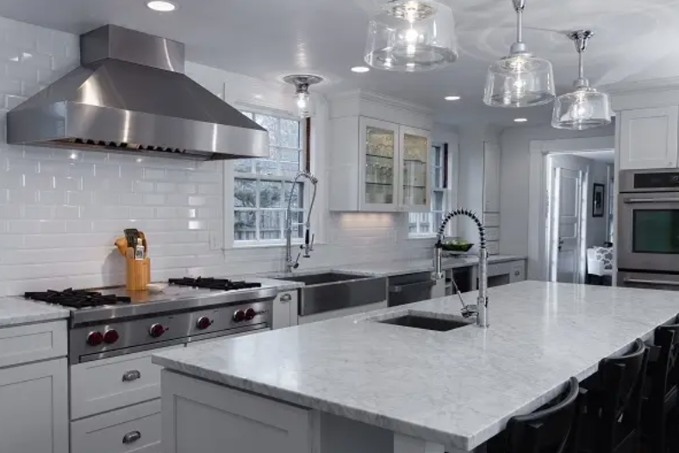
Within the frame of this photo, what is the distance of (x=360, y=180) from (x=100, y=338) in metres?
2.83

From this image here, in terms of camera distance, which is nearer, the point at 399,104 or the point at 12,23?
the point at 12,23

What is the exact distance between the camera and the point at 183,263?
13.5 ft

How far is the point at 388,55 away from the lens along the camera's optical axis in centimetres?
220

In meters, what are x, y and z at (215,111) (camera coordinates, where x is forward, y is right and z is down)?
(3.62, -0.75, -0.70)

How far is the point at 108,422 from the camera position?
295cm

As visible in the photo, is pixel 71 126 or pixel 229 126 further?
pixel 229 126

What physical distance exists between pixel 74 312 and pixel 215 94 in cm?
213

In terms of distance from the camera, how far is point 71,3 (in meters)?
3.01

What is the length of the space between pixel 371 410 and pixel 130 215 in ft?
9.07

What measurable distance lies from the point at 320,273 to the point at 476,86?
203 cm

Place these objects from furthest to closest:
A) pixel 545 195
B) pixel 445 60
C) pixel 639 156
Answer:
pixel 545 195 → pixel 639 156 → pixel 445 60

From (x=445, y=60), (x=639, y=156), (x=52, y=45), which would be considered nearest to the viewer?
(x=445, y=60)

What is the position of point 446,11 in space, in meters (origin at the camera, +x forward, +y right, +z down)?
(2.05, 0.37, -0.74)

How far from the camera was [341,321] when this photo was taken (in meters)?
2.71

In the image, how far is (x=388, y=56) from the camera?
2207 mm

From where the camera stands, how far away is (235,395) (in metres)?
1.81

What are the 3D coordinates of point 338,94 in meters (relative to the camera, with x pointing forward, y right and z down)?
(5.19, -0.01, -1.15)

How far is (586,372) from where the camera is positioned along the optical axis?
75.0 inches

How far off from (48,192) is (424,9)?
2.45 metres

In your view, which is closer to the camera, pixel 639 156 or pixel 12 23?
pixel 12 23

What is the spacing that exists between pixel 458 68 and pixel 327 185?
61.9 inches

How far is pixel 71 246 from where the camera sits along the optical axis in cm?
350
